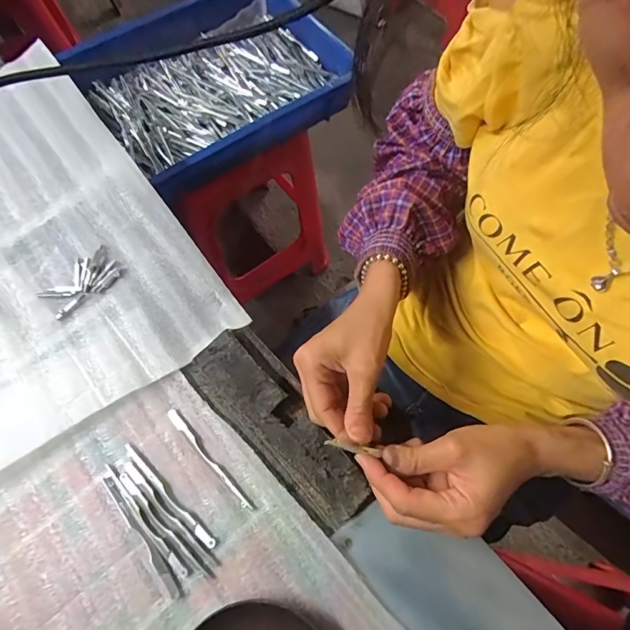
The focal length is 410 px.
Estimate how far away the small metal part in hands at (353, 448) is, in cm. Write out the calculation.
Edges: (324, 442), (382, 453)
Real size: about 4.3 cm
Size in pixels = sqrt((382 - 324)^2 + (453 - 442)^2) = 59 px
Depth = focal length * real size / size in pixels = 410 * 4.3 / 59 = 29.9 cm
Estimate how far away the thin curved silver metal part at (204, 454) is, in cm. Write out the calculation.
Edges: (169, 410), (251, 510)
Real size: about 10.5 cm
Size in pixels = sqrt((251 - 169)^2 + (510 - 410)^2) = 129 px
Depth = focal length * real size / size in pixels = 410 * 10.5 / 129 = 33.4 cm
